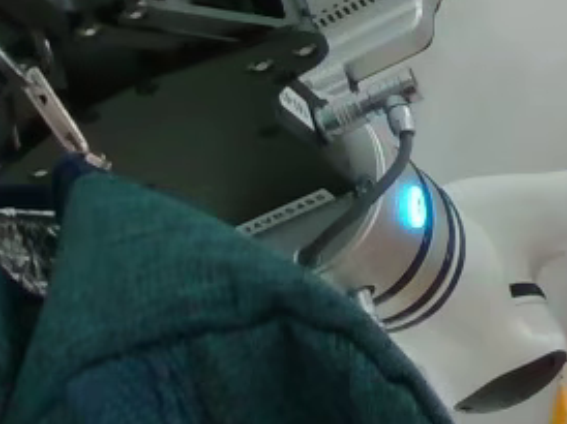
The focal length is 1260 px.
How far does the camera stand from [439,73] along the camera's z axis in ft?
4.401

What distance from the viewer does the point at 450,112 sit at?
1345mm

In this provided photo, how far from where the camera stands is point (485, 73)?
1347mm

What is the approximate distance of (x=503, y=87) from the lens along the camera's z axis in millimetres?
1351
